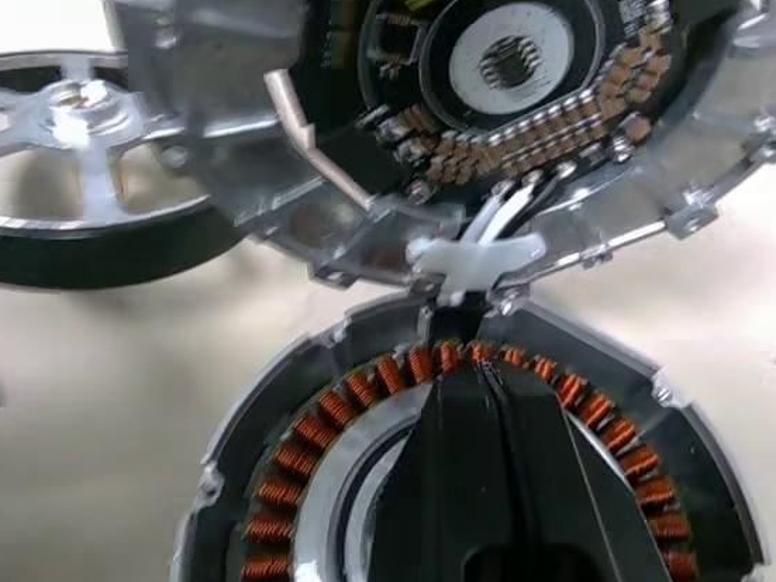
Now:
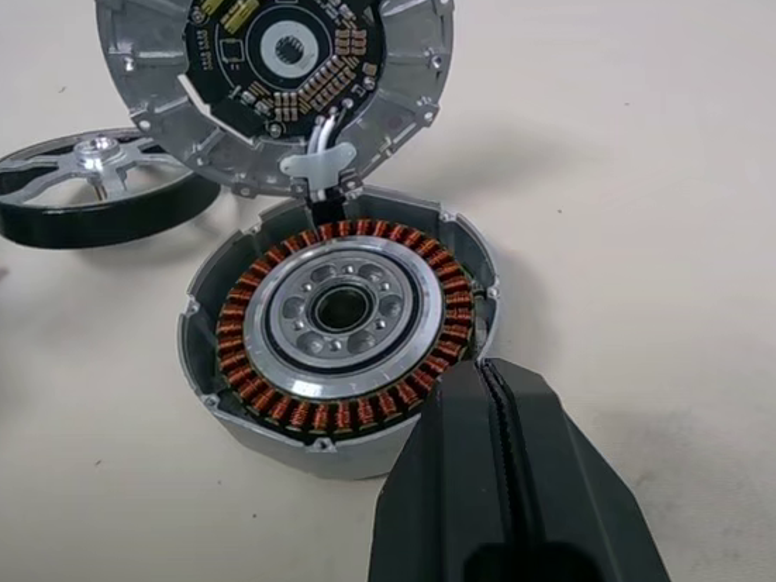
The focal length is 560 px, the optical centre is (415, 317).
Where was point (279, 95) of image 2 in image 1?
[452, 137]
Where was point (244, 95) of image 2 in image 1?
[385, 124]
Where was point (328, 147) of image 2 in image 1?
[503, 237]
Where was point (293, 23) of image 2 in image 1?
[544, 12]
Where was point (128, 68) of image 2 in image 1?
[163, 42]
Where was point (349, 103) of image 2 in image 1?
[566, 171]
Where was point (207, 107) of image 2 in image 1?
[308, 134]
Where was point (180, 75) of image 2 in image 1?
[275, 72]
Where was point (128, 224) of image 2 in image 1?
[113, 261]
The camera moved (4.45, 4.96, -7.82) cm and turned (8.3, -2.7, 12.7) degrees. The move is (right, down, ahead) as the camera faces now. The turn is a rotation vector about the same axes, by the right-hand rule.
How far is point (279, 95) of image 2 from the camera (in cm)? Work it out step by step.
In image 1: (452, 137)
Lens distortion: small
Corrected for the turn = (452, 137) rotated by (-8.3, 2.7, -12.7) degrees = (446, 216)
Disparity in x = 446 - 279 = 167 px
Pixels from centre = 446 - 415 = 31 px
Depth = (focal length * move right - pixels from centre * move ahead) / disparity = (560 * 4.45 - 31 * (-7.82)) / 167 = (2492 - (-242.42)) / 167 = 2734.42 / 167 = 16.4 cm
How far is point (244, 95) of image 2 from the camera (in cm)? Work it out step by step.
In image 1: (385, 124)
Lens distortion: small
Corrected for the turn = (385, 124) rotated by (-8.3, 2.7, -12.7) degrees = (381, 219)
Disparity in x = 381 - 244 = 137 px
Pixels from centre = 381 - 415 = -34 px
Depth = (focal length * move right - pixels from centre * move ahead) / disparity = (560 * 4.45 - (-34) * (-7.82)) / 137 = (2492 - 265.88) / 137 = 2226.12 / 137 = 16.2 cm
